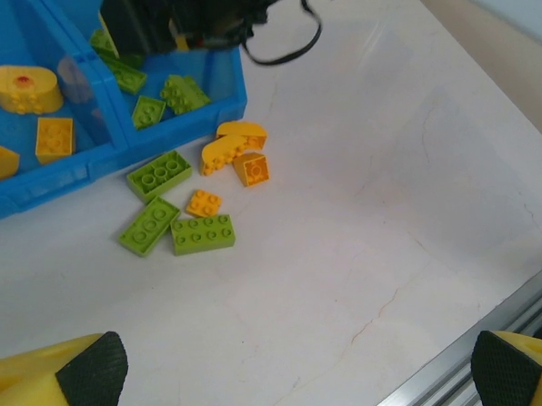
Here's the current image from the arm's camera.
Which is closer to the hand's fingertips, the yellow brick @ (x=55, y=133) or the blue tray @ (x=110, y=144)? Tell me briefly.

That would be the blue tray.

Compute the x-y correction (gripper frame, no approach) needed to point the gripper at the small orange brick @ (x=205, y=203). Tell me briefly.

It's 0.101 meters to the left and 0.089 meters down.

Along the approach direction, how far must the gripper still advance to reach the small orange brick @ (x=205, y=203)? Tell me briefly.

Estimated 0.300 meters.

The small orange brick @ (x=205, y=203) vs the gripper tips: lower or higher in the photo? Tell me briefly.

The small orange brick @ (x=205, y=203) is higher in the photo.

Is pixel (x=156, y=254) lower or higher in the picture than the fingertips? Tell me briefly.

Pixel (x=156, y=254) is higher in the picture.

